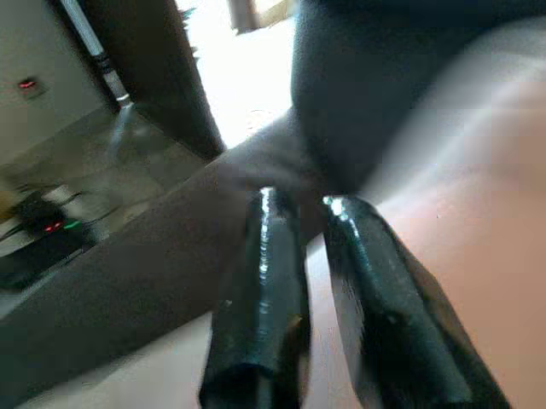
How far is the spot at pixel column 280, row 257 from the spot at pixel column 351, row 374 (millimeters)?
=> 29 mm.
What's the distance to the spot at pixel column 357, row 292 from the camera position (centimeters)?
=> 6.3 cm.
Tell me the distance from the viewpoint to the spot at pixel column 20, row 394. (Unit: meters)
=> 0.314 m.
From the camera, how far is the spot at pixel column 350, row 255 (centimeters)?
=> 6.9 cm.
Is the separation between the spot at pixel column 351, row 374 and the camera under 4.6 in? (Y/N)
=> Y.
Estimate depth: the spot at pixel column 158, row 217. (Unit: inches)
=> 17.2 in.
